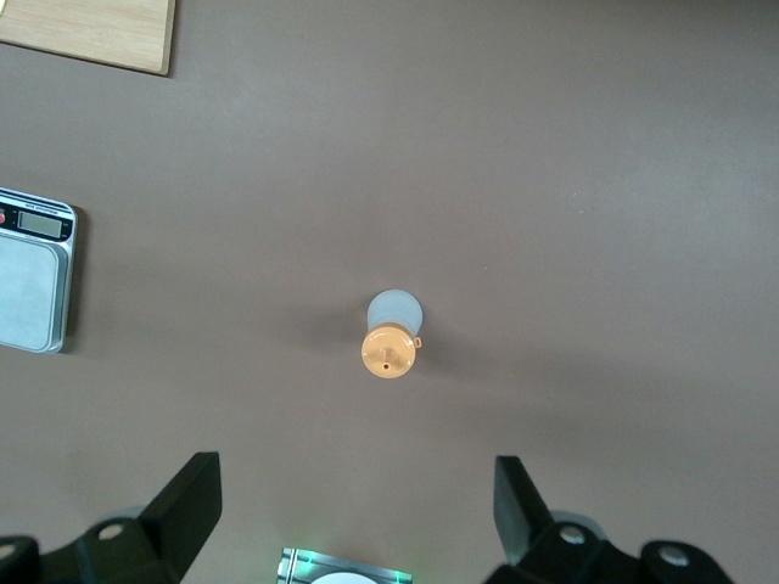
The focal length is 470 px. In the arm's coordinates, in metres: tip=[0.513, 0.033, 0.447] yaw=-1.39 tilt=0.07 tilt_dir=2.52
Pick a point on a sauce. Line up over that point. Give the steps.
Sauce: at (392, 332)
Spot straight below the gripper: (399, 282)
Error right in the picture ≈ -0.003 m
Error up in the picture ≈ -0.026 m
Picture right, in the arm's axes = (cos(yaw), sin(yaw)) = (cos(-1.39), sin(-1.39)) = (0.180, -0.984)
Picture up, in the arm's axes = (-sin(yaw), cos(yaw)) = (0.984, 0.180)
Move = error right × picture right + error up × picture up = -0.003 × (0.180, -0.984) + (-0.026) × (0.984, 0.180) = (-0.026, -0.002) m
New position = tip + move = (0.513, 0.033) + (-0.026, -0.002) = (0.487, 0.031) m
Length of the move = √((-0.026)² + (-0.002)²) = 0.026 m
Lined up already (within 0.02 m)? 0.026 ≥ 0.02, so no
